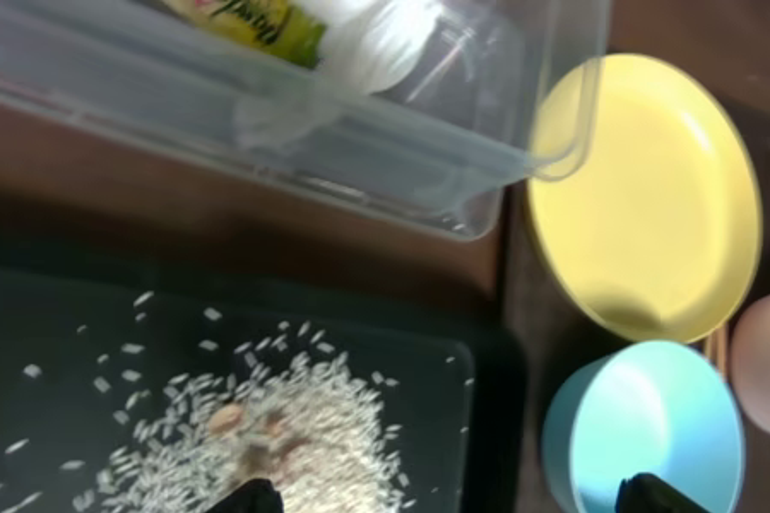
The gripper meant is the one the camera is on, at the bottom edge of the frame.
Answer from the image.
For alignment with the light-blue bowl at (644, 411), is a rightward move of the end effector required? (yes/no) Yes
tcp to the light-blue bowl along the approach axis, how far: Approx. 201mm
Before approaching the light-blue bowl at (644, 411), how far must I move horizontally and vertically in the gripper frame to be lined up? 119mm right, then 129mm down
